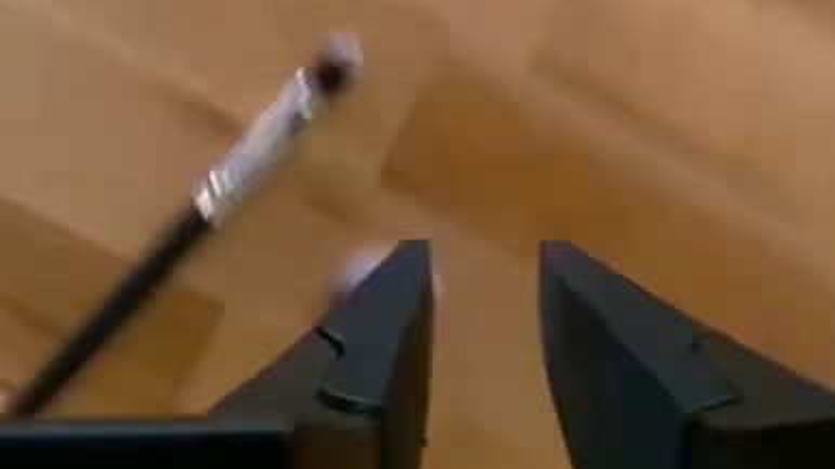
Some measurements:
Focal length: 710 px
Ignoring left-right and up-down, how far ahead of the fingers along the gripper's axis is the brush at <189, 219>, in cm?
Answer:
5.8 centimeters.
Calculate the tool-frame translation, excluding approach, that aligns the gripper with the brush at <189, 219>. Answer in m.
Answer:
0.069 meters to the left, 0.021 meters down.
